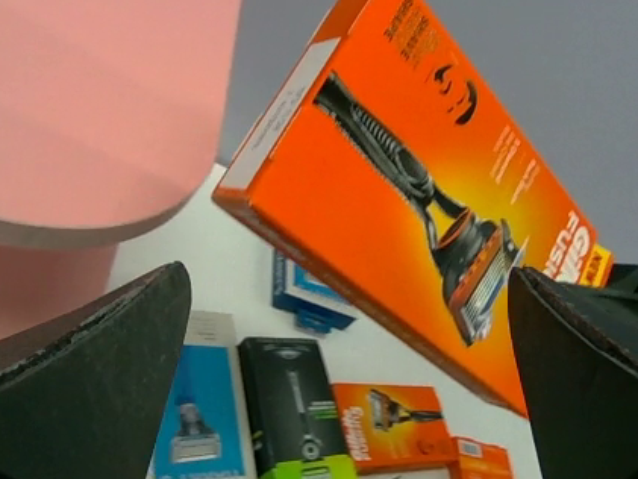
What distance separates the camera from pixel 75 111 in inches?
10.35

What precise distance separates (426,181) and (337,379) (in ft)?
1.899

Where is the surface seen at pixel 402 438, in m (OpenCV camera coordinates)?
(0.102, 0.241, 0.727)

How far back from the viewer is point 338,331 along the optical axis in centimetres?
80.7

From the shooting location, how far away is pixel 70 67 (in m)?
0.277

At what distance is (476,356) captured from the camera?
0.235 metres

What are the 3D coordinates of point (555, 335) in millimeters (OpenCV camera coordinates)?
(45, 18, 110)

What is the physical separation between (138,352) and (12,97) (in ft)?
0.575

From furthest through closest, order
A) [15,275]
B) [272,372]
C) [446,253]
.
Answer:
[272,372] > [15,275] > [446,253]

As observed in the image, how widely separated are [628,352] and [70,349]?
84 millimetres

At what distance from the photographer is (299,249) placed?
0.183 meters

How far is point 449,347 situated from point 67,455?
6.22 inches

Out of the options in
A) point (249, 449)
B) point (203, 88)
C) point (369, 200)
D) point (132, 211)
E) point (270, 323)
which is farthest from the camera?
point (270, 323)

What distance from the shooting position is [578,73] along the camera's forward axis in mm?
722

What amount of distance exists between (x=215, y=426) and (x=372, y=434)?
20.3cm

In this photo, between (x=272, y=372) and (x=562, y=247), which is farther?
(x=272, y=372)

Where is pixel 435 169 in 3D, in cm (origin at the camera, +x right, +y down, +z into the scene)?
(4.2, -2.5, 21.2)

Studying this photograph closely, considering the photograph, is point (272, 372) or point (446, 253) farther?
point (272, 372)

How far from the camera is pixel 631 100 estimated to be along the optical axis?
74.7 cm

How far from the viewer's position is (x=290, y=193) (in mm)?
176

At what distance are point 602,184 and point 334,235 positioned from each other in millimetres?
797

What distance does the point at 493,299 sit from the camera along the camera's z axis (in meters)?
0.240
